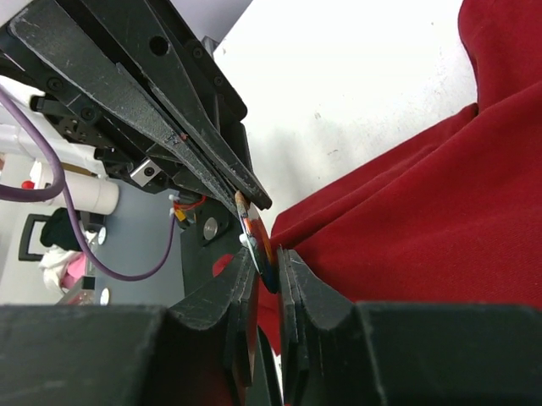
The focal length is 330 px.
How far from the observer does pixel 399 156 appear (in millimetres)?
265

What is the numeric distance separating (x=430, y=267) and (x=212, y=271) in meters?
0.281

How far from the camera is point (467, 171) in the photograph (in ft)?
0.694

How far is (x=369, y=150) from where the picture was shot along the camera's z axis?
299 millimetres

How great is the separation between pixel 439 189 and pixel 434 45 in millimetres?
136

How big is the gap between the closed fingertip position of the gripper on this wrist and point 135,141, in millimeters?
91

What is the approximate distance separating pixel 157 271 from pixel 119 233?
224 millimetres

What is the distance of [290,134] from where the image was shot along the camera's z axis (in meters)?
0.384

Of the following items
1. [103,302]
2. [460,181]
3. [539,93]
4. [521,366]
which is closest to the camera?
[521,366]

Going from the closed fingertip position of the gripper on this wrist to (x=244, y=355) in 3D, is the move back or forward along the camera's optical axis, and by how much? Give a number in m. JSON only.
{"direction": "back", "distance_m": 0.067}

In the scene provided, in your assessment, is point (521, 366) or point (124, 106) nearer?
point (521, 366)

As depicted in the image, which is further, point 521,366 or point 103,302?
point 103,302

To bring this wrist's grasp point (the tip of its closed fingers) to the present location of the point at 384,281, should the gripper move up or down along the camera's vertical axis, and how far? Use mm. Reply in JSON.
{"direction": "down", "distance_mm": 38}

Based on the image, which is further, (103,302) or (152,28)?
(103,302)

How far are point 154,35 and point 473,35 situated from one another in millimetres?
228

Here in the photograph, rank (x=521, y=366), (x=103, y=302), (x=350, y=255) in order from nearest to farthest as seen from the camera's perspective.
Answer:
(x=521, y=366) < (x=350, y=255) < (x=103, y=302)

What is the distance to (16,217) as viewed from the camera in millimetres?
1989

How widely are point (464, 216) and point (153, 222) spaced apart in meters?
0.510

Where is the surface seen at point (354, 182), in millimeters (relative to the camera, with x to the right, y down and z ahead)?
(74, -17, 291)

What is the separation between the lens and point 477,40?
0.237 metres

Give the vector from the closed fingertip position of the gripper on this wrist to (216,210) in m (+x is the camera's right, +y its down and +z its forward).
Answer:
(-0.068, -0.007, 0.299)

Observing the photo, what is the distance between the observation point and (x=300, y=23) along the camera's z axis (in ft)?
1.379

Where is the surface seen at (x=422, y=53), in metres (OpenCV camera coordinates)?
(0.131, -0.127, 0.283)

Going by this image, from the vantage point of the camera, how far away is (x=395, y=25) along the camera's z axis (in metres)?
0.310

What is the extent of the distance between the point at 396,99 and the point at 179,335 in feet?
0.981

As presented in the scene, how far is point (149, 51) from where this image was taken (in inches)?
5.57

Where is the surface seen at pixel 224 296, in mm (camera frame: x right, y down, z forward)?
(-12, 25, 89)
